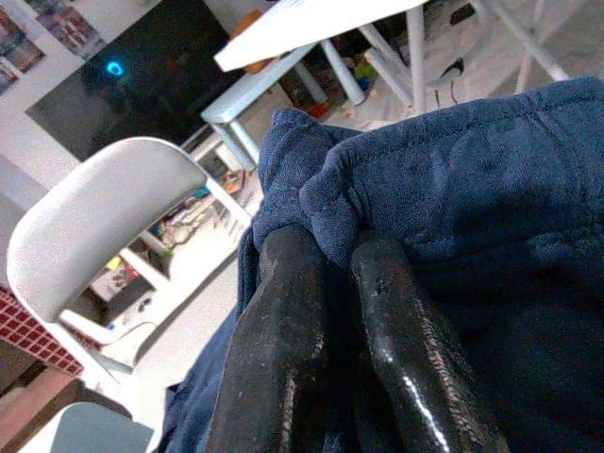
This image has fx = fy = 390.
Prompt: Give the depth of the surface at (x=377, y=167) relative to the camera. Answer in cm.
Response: Approx. 10.1 centimetres.

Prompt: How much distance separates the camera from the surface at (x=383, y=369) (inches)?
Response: Approx. 2.4 inches.

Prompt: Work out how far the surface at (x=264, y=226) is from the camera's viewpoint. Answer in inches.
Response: Approx. 3.8 inches.

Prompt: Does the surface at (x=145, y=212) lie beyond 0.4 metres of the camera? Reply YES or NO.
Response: YES.

